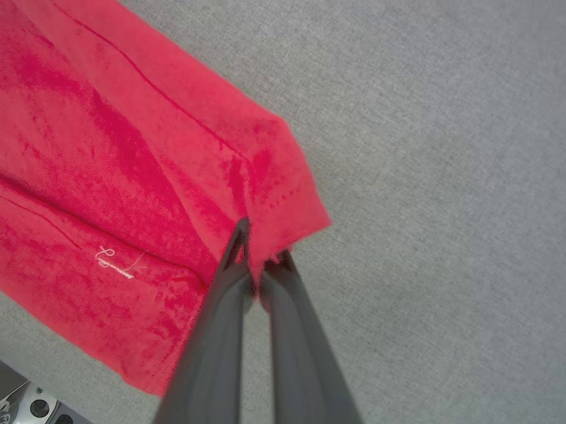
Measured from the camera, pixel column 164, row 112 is 6.8in away.
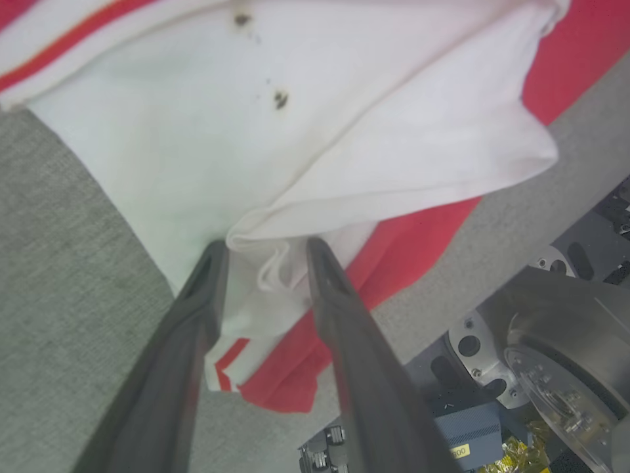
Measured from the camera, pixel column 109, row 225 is 3.9in away.
